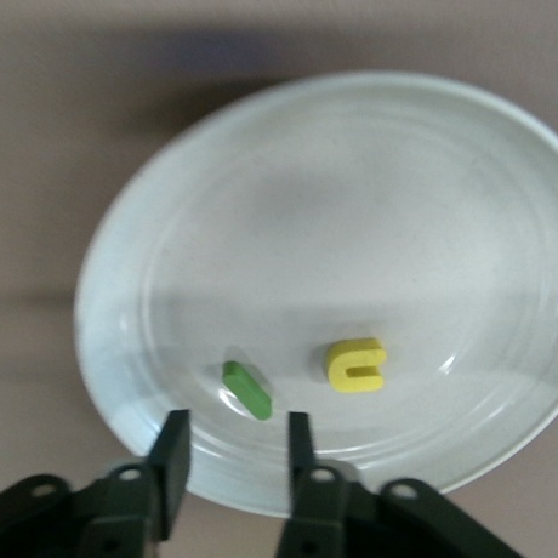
Up or down relative to the camera picture to get the arm pointing at the beige plate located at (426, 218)?
up
What distance separates the beige plate from the camera? Answer in inches.
6.8 inches
For the beige plate, what's the left/right correction for the gripper? Answer in inches.
right by 2.7 inches
